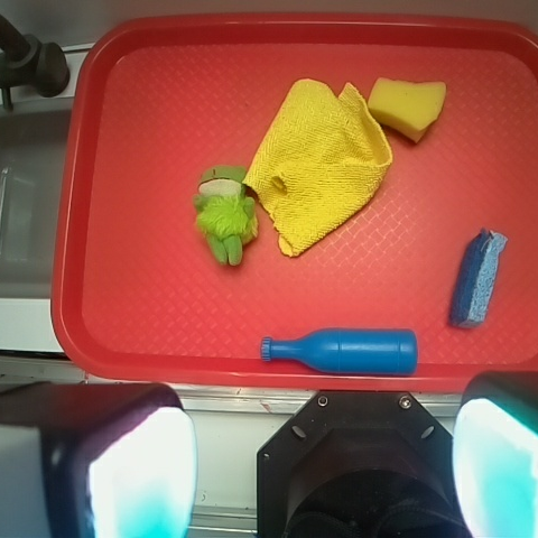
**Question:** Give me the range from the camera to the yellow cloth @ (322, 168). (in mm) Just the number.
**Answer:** 294

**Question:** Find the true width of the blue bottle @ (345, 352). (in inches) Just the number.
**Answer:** 1.2

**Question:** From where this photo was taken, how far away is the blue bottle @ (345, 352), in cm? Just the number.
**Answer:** 26.3

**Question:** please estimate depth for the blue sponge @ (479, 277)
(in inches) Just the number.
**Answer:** 10.4

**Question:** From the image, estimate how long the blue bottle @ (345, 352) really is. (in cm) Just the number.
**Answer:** 11.3

